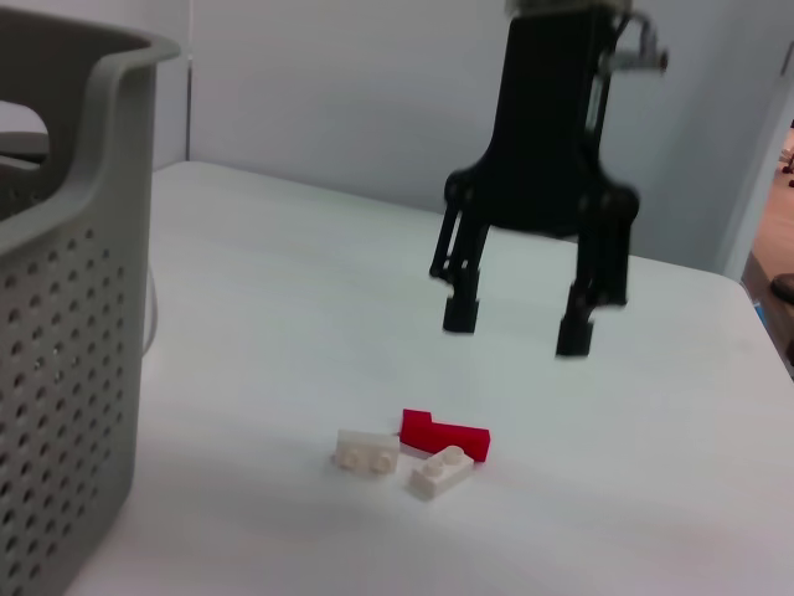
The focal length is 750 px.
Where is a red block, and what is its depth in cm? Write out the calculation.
Pixel: (443, 435)
Opposite edges: (401, 425), (488, 449)
Span in pixels = √((488 − 401)² + (449 − 425)²) = 90 px
Actual span ≈ 4.7 cm
Distance = focal length × actual span ÷ span in pixels = 750 × 4.7 ÷ 90 = 39.2 cm
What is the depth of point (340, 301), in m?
0.561
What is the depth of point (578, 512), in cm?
37.7
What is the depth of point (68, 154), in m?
0.310
